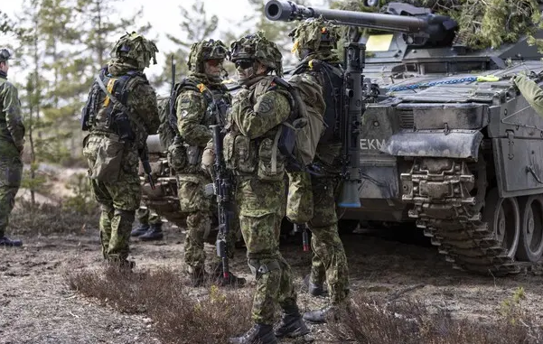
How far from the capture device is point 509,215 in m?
16.1

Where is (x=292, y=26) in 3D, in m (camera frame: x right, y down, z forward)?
(0.57, -3.97, 43.80)

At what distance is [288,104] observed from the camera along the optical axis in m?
10.0

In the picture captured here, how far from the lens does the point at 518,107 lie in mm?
14501

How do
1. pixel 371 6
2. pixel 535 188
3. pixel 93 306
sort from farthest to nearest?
1. pixel 371 6
2. pixel 535 188
3. pixel 93 306

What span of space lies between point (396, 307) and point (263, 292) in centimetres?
158

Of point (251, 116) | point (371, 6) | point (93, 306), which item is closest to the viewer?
point (251, 116)

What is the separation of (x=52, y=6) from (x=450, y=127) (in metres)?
19.2

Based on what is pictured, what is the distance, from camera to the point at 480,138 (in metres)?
13.1

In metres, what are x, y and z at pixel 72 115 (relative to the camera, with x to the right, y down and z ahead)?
(-4.58, -1.31, 37.04)

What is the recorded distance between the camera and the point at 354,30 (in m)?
19.1

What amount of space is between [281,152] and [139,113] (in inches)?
172

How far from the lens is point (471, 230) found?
13.9m

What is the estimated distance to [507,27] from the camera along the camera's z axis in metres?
17.6

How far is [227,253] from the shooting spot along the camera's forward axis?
10625 mm

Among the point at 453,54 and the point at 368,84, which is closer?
the point at 368,84

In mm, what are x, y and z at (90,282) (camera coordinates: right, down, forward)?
(-1485, 906, 13192)

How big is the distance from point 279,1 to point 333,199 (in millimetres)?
2063

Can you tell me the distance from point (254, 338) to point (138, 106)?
178 inches

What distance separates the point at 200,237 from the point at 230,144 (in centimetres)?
434

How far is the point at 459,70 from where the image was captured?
17123 mm

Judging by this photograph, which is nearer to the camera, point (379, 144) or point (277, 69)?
point (277, 69)

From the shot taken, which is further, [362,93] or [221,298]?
[362,93]
